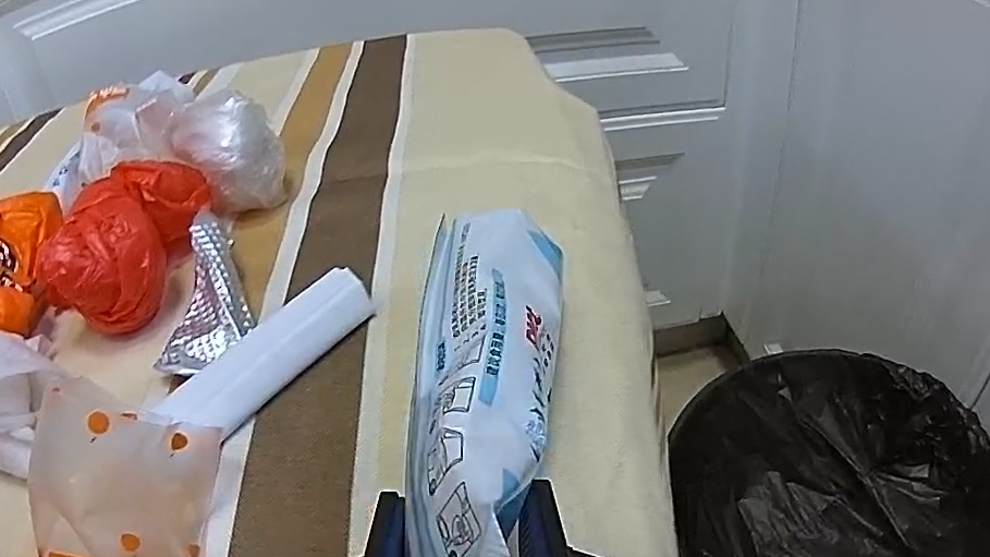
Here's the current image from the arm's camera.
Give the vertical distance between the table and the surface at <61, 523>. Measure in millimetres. about 27 mm
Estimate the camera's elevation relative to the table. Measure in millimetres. about 129 mm
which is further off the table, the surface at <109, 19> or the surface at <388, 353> the surface at <109, 19>
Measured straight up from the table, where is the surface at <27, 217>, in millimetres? about 32 mm
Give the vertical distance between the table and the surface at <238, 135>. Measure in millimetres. about 38 mm
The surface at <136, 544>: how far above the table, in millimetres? about 21 mm
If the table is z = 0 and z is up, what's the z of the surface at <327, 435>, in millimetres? about 0 mm
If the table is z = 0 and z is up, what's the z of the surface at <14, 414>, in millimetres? about 21 mm
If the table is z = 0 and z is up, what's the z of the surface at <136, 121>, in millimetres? about 40 mm
